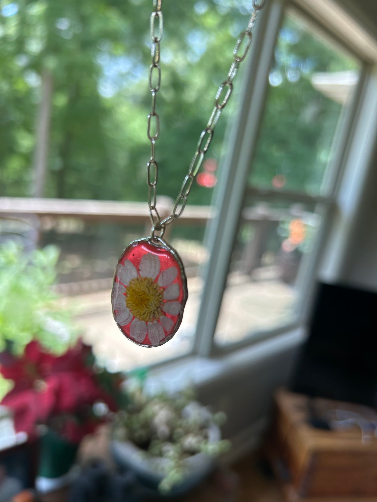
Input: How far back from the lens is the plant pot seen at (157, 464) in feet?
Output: 3.9 feet.
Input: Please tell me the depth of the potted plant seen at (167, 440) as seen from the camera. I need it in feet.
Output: 4.2 feet.
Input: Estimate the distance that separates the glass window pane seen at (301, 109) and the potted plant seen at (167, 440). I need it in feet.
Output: 3.9 feet.
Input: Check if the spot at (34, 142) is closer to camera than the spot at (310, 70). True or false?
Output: True.
